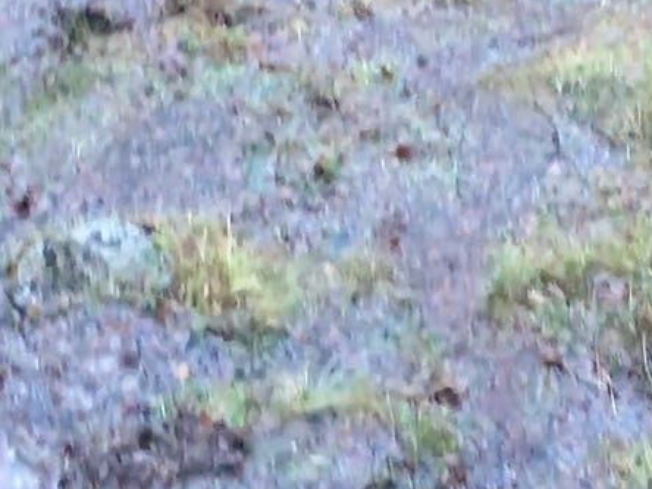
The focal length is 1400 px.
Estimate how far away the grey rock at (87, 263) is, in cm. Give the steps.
Endpoints: (6, 266), (164, 258)
Actual size ≈ 37.3 cm
Size in the image = sqrt((164 - 6)^2 + (266 - 258)^2) = 158 px
Depth = focal length * actual size / size in the image = 1400 * 37.3 / 158 = 330.5 cm
